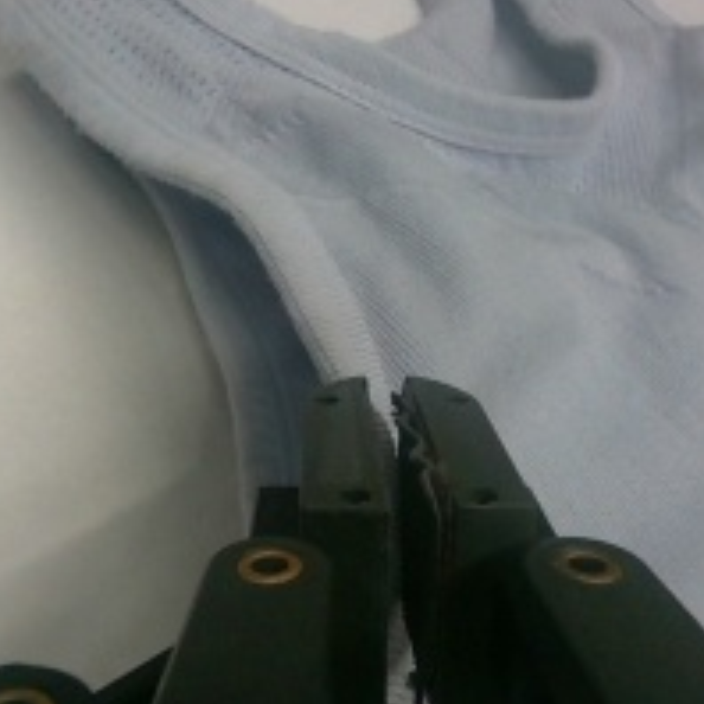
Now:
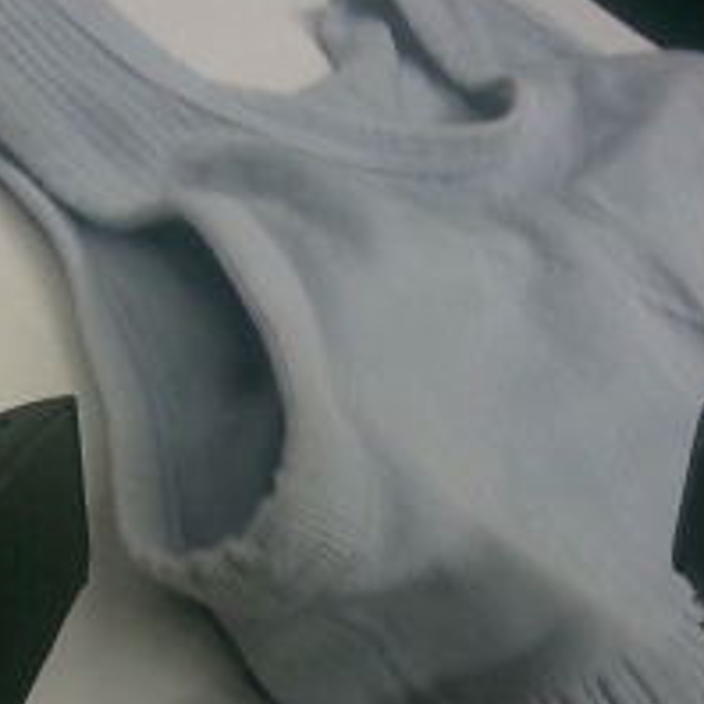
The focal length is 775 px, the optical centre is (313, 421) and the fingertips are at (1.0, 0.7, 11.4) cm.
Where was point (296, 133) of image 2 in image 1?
[370, 93]
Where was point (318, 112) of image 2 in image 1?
[398, 68]
